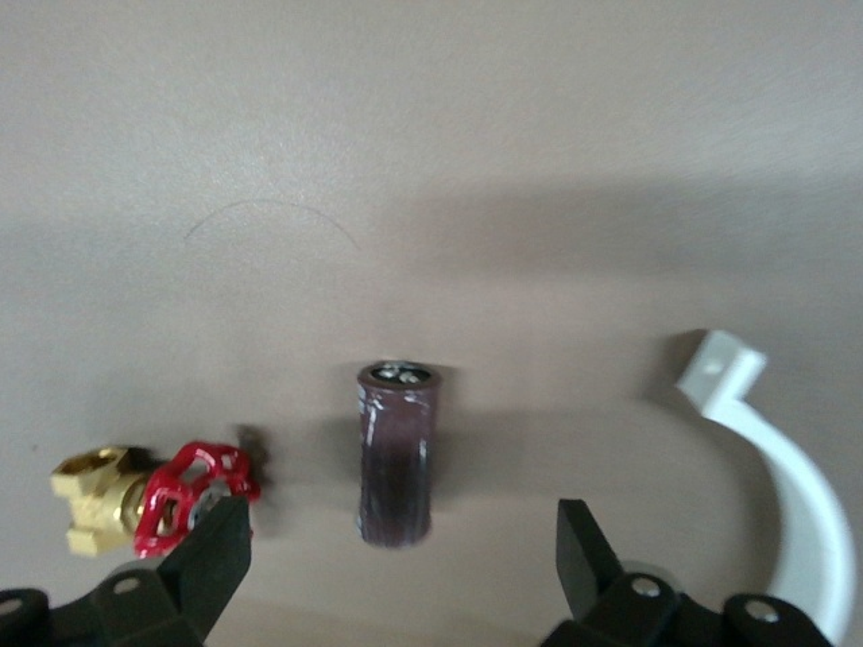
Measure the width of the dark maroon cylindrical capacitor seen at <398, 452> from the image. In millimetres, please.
25 millimetres.
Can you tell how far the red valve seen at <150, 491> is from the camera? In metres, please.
0.168 metres.
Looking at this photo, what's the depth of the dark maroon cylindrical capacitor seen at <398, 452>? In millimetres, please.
181 millimetres.
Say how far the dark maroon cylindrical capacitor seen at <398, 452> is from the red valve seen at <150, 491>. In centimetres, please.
8.1 centimetres.
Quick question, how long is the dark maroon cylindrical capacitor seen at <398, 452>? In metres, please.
0.066 metres.
